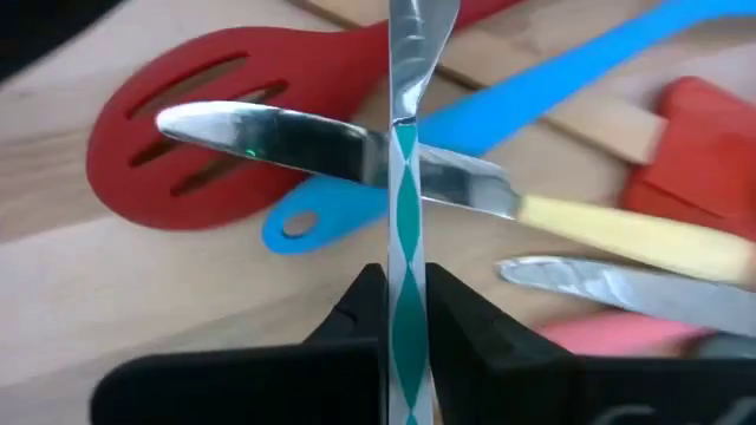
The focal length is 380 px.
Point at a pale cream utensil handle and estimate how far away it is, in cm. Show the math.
Pixel: (691, 249)
Opposite edges: (630, 257), (641, 215)
Apparent size = √((641 − 630)² + (257 − 215)²) = 43 px
Physical size ≈ 1.6 cm
Distance from the camera = focal length × physical size / apparent size = 380 × 1.6 / 43 = 14.1 cm
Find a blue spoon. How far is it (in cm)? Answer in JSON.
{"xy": [468, 128], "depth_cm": 12.6}
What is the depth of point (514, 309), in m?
0.152
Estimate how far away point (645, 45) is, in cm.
13.8
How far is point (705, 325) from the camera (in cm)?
16.0
